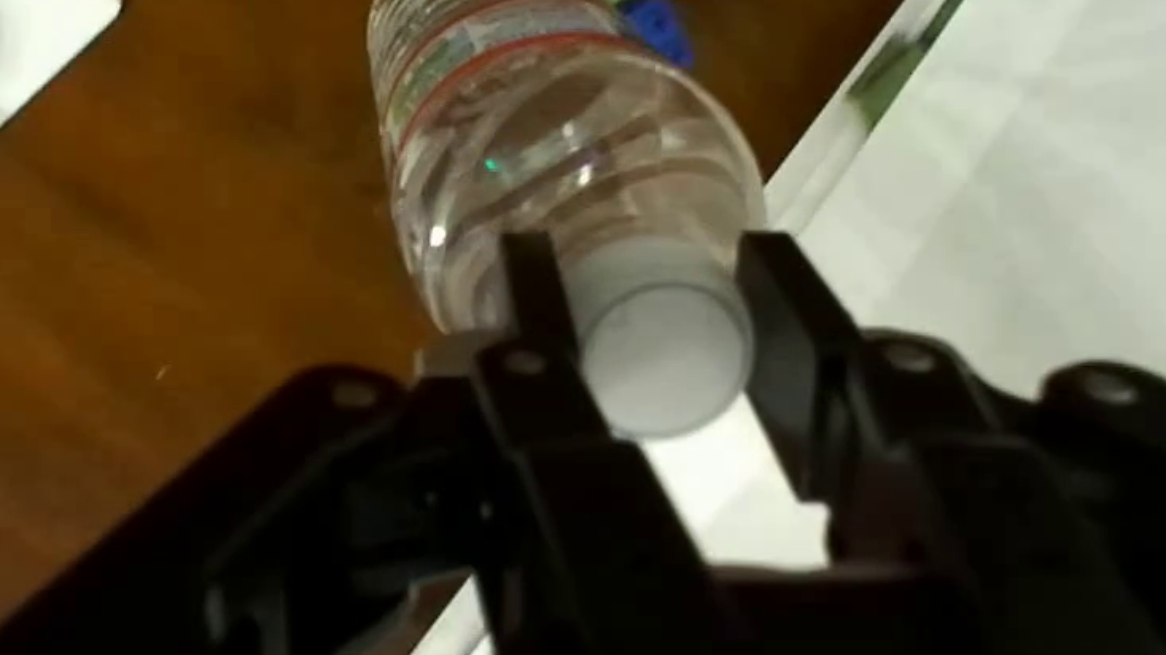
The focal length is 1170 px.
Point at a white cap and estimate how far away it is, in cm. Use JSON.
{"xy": [662, 323], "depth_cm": 15.9}
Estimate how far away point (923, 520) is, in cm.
9.6
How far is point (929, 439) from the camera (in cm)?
10.4
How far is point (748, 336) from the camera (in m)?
0.16
